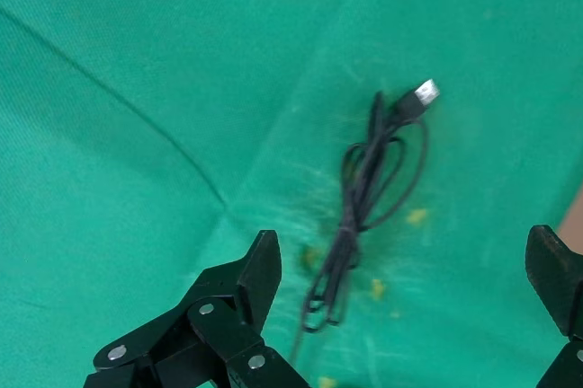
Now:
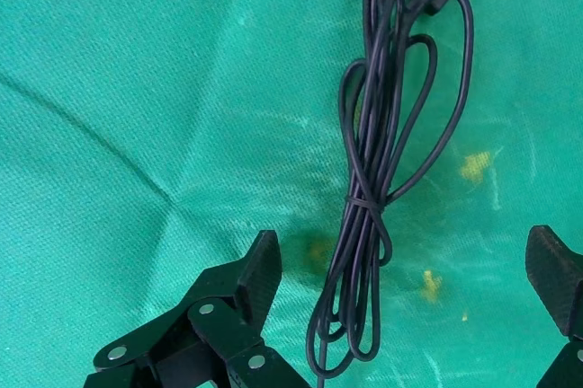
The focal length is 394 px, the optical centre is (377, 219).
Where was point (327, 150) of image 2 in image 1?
[329, 192]
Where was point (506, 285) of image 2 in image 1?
[426, 297]
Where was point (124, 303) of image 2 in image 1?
[179, 269]
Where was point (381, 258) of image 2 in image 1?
[352, 264]
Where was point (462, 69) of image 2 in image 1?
[418, 157]
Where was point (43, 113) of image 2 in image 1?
[164, 143]
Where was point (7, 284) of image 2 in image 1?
[110, 245]
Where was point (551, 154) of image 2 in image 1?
[465, 217]
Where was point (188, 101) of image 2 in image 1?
[252, 149]
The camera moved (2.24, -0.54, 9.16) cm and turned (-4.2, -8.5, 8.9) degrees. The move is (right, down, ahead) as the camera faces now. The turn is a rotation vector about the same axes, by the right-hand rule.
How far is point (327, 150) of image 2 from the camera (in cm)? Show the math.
Same point in image 1: (329, 192)
Lens distortion: small
Corrected for the turn = (329, 192) rotated by (4.2, 8.5, -8.9) degrees = (382, 166)
Shift in x = 382 - 327 = 55 px
Pixels from centre = 382 - 377 = 5 px
Depth = (focal length × move right - pixels from centre × move ahead) / shift = (394 × 2.24 - 5 × 9.16) / 55 = (882.56 - 45.8) / 55 = 836.76 / 55 = 15.2 cm
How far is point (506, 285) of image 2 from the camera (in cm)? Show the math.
Same point in image 1: (426, 297)
Lens distortion: small
Corrected for the turn = (426, 297) rotated by (4.2, 8.5, -8.9) degrees = (495, 256)
Shift in y = 256 - 285 = -29 px
Pixels from centre = 256 - 219 = 37 px
Depth = (focal length × move down - pixels from centre × move ahead) / shift = (394 × (-0.54) - 37 × 9.16) / (-29) = (-212.76 - 338.92) / (-29) = -551.68 / (-29) = 19.0 cm
